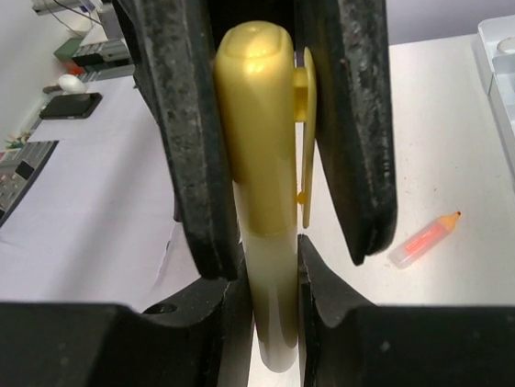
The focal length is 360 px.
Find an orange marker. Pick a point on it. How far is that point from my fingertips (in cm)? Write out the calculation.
Where the fingertips would meet: at (278, 242), depth ~ 14.9 cm
Orange marker: at (439, 228), depth ~ 43.2 cm
Ahead = object depth - fingertip depth = 43.2 - 14.9 = 28.3 cm
Right of the fingertips ~ 18.1 cm
Down from the fingertips ~ 1.5 cm
Straight-line distance = sqrt(ahead**2 + right**2 + down**2) = sqrt(28.3**2 + 18.1**2 + 1.5**2) = 33.6 cm
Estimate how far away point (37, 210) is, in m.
0.68
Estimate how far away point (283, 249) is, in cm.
8.9
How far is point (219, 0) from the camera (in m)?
0.10
